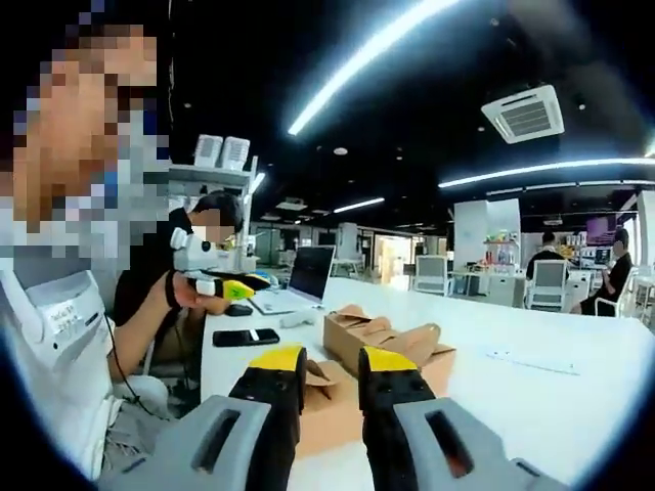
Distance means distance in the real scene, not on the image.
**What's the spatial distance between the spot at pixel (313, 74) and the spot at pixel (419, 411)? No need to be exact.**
247 centimeters

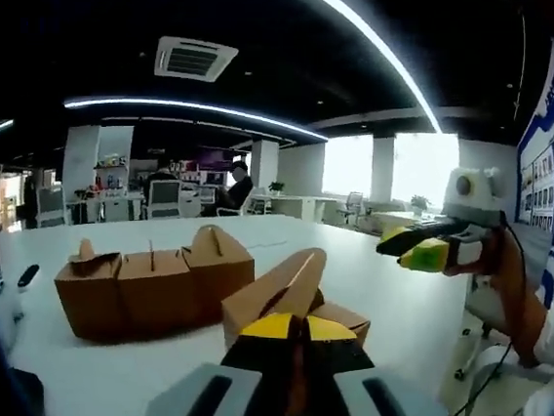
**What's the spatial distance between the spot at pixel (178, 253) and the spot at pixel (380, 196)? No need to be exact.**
465 centimeters

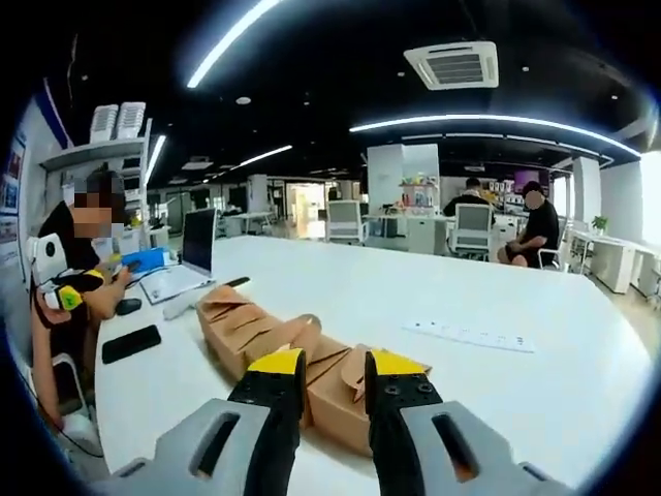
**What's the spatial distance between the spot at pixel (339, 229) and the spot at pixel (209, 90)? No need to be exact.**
279 centimeters

